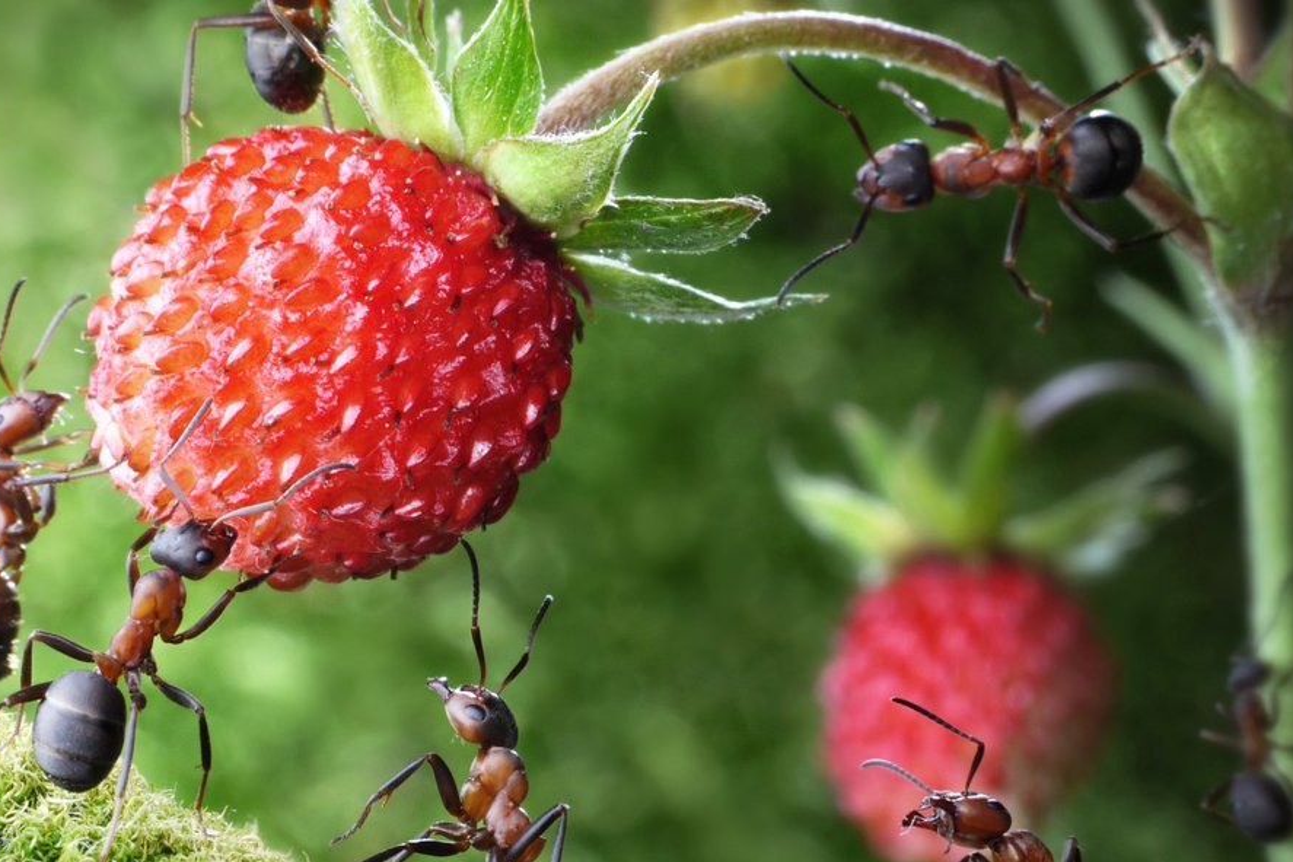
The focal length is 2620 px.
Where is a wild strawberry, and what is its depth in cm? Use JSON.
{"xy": [964, 629], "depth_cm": 9.3}
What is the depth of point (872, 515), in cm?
9.7
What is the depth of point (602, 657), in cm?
10.6
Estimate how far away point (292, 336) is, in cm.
6.2
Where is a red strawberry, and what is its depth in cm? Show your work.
Position in the image: (330, 349)
Edge pixels: (92, 317), (567, 381)
Span in the image = sqrt((567 - 92)**2 + (381 - 317)**2) = 479 px
Actual span ~ 1.2 cm
Depth = focal length * actual span / span in the image = 2620 * 1.2 / 479 = 6.6 cm
